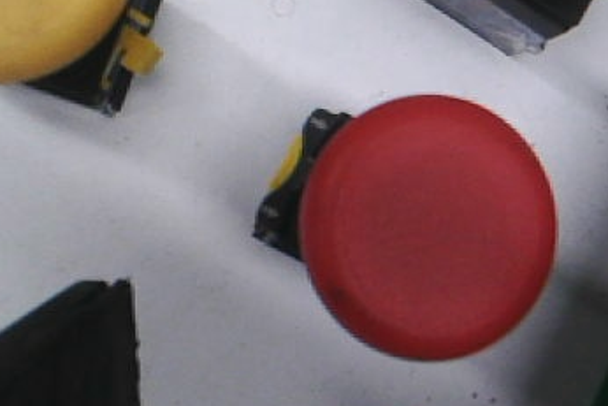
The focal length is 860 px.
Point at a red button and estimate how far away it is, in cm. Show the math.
Location: (427, 204)
Opposite edges: (428, 95), (428, 357)
Apparent span = 357 - 95 = 262 px
Real span: about 3.8 cm
Distance from the camera = focal length * real span / apparent span = 860 * 3.8 / 262 = 12.5 cm
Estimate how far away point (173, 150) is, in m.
0.187
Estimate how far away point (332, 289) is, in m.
0.121
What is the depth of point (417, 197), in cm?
12.3
